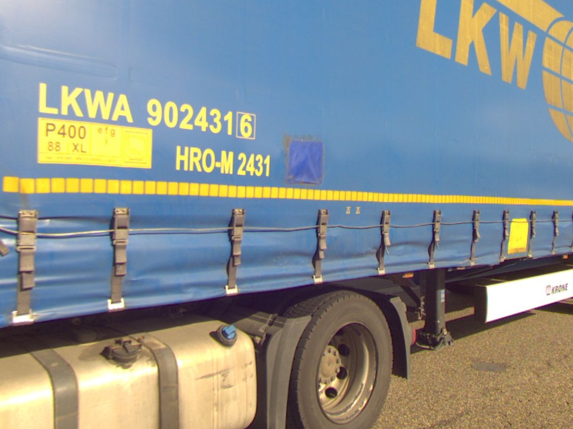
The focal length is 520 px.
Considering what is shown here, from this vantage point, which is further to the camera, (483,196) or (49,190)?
(483,196)

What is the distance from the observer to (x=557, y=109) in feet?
17.6

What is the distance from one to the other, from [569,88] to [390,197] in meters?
3.53

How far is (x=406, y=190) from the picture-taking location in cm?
339

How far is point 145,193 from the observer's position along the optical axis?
2.19 metres

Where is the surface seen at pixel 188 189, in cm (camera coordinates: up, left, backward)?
(11, 43, -227)

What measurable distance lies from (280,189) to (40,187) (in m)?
1.15

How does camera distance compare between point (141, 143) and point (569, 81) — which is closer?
point (141, 143)

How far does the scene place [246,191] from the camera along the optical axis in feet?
8.14

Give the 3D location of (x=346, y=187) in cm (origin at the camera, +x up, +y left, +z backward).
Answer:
(15, -32, -290)

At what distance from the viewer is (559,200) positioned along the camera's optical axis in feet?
18.2

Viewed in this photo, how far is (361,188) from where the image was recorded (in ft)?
9.95

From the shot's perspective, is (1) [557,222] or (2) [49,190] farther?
(1) [557,222]

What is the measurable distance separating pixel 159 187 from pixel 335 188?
3.24 feet

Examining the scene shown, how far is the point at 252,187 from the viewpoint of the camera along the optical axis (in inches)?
98.0

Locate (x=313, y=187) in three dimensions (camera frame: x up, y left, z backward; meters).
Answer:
(0.14, -0.13, -2.76)

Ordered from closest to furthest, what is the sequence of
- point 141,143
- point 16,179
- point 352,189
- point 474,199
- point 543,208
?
point 16,179 < point 141,143 < point 352,189 < point 474,199 < point 543,208

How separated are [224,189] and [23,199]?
2.82 ft

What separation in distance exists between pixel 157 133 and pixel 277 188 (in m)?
0.78

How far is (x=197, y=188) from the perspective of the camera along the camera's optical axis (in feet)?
7.62

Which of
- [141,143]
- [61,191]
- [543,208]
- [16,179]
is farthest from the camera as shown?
[543,208]

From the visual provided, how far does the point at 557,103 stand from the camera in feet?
17.7

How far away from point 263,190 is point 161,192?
21.6 inches
